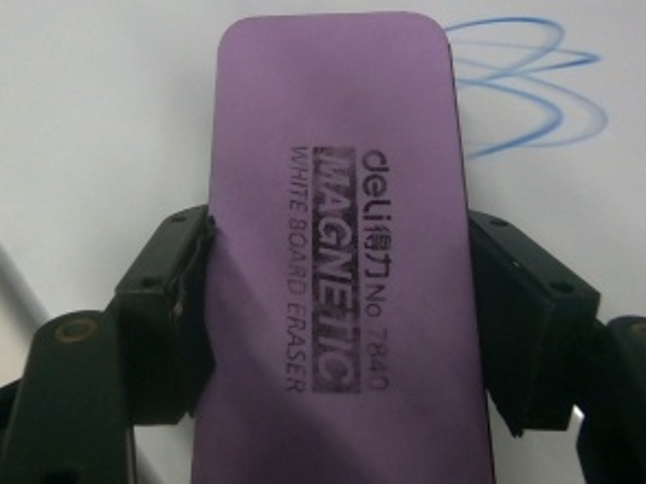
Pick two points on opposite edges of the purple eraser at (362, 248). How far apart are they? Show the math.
Physical size ≈ 4.3 cm
Opposite edges: (214, 248), (466, 248)
Apparent size = 466 − 214 = 252 px
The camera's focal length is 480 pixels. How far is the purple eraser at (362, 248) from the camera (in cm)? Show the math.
Depth = focal length × physical size / apparent size = 480 × 4.3 / 252 = 8.2 cm
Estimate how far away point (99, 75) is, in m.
0.14
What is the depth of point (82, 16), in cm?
14.0
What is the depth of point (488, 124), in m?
0.13
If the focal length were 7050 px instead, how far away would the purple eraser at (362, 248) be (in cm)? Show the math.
Depth = focal length × physical size / apparent size = 7050 × 4.3 / 252 = 120.3 cm
